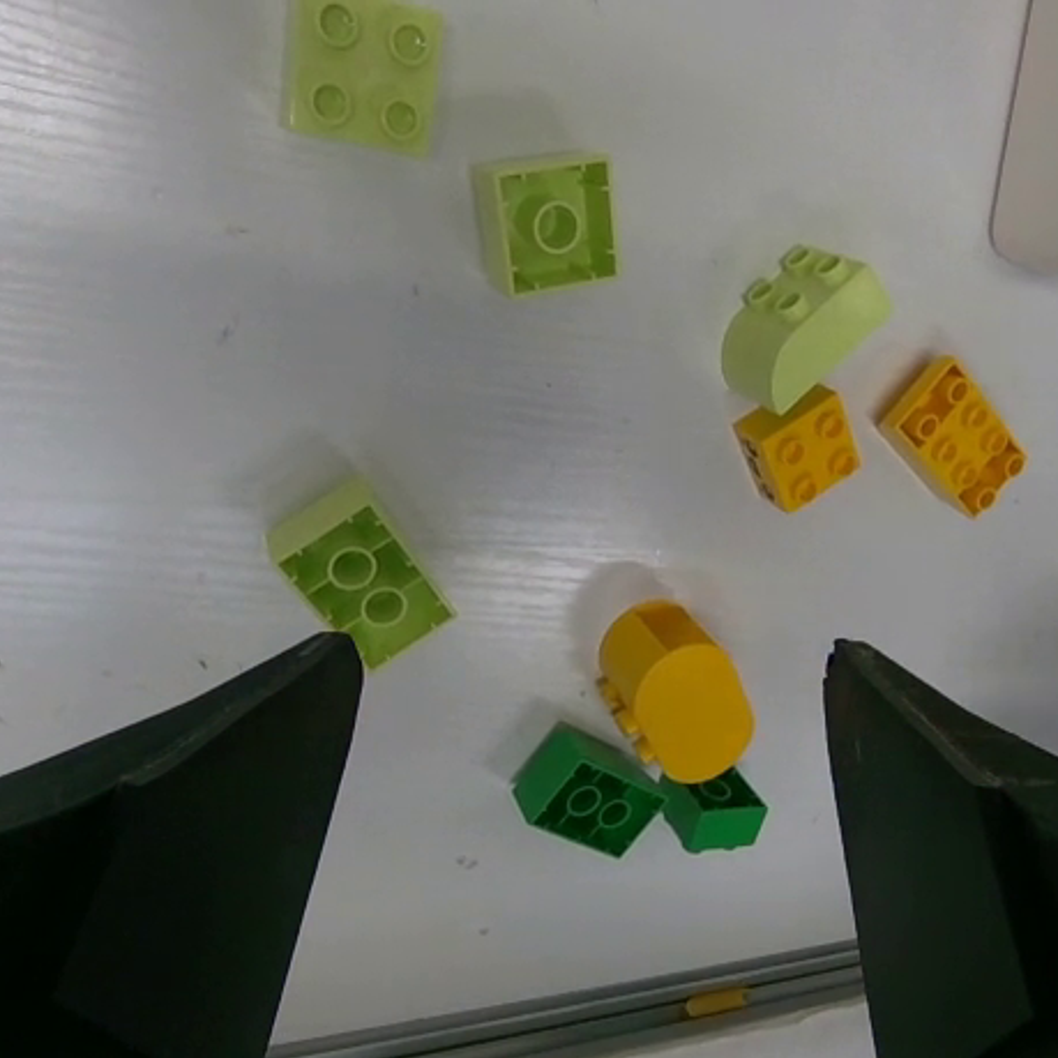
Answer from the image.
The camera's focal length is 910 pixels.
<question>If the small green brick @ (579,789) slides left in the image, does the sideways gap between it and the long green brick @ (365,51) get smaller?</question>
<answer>yes</answer>
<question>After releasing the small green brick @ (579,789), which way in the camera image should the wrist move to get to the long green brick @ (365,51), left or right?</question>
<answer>left</answer>
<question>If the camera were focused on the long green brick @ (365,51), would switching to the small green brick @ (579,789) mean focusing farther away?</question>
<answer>yes</answer>
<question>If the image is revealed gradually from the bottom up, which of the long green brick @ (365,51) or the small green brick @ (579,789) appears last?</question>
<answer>the long green brick</answer>
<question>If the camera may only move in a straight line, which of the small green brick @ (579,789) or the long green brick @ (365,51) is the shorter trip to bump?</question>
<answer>the long green brick</answer>
